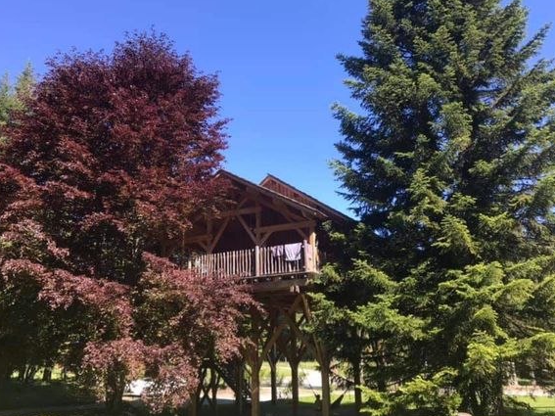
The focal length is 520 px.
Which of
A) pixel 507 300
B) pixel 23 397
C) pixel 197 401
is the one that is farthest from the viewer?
pixel 23 397

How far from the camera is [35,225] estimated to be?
13813 mm

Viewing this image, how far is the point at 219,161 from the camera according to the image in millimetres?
17740

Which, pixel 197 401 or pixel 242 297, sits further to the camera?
pixel 197 401

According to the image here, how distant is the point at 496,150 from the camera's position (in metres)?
15.5

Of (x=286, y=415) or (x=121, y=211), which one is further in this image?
(x=286, y=415)

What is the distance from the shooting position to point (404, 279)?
1410 cm

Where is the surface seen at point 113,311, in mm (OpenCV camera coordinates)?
(-4334, 2735, 13530)

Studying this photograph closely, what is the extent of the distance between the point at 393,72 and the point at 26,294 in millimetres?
13436

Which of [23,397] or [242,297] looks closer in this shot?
[242,297]

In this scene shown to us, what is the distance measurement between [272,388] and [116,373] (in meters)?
13.3

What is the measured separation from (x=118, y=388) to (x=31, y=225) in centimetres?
580

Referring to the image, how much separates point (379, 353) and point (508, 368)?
11.3ft

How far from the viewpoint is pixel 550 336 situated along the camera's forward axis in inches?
478

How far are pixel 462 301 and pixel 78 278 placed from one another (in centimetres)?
984

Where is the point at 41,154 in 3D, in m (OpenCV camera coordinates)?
(-7.01, -1.60, 15.30)

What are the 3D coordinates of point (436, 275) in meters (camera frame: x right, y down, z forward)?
(4.34, 1.85, 14.17)

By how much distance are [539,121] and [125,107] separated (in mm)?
12250

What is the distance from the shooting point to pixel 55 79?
16.5m

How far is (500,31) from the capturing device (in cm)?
1651

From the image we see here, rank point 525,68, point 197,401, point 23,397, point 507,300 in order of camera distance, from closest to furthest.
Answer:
point 507,300
point 525,68
point 197,401
point 23,397

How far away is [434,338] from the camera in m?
13.3

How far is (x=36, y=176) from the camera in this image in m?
15.8
